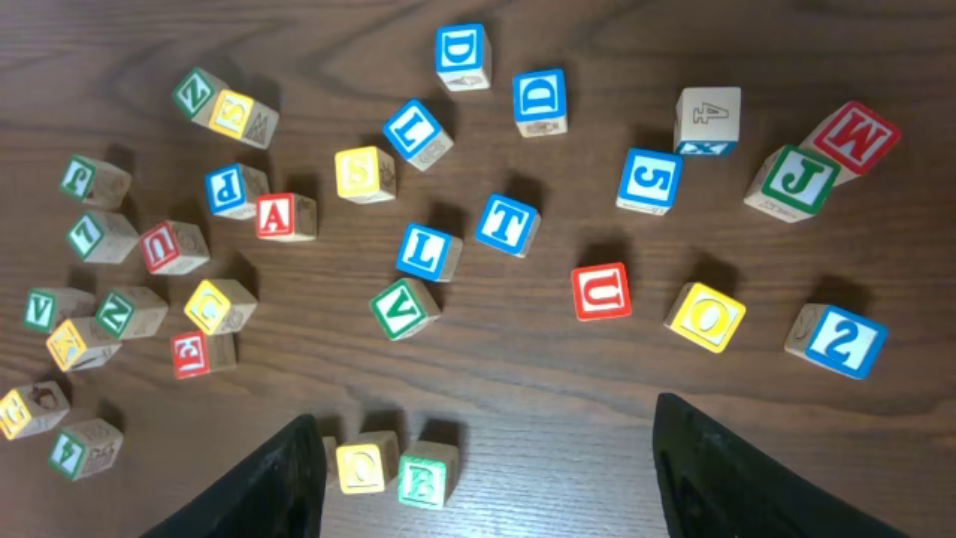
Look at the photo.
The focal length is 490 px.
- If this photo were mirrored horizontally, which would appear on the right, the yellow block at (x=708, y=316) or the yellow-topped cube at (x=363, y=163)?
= the yellow-topped cube
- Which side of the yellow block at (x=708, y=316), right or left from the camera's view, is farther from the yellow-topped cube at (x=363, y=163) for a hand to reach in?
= right
